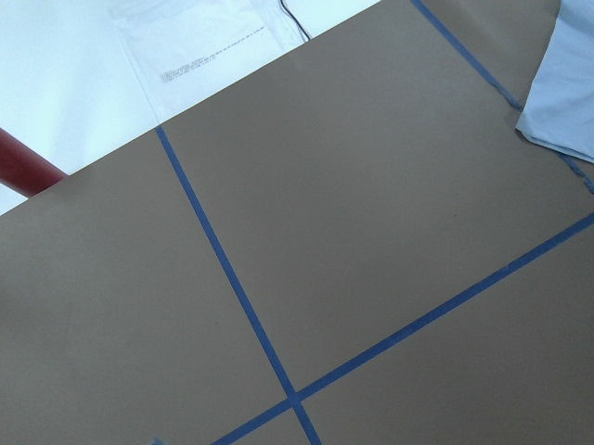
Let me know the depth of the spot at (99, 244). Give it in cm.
55.0
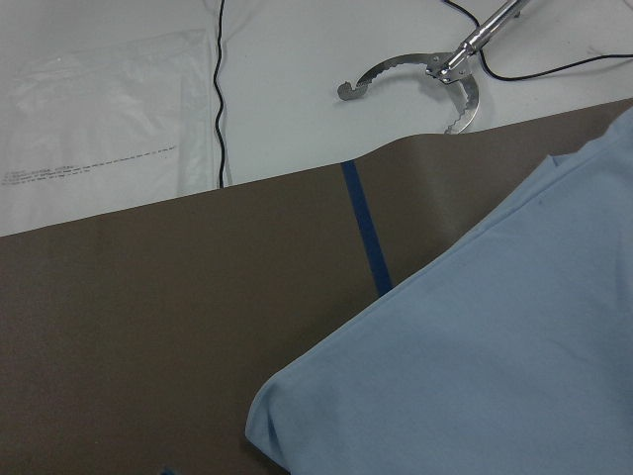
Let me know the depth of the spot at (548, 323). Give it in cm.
26.5
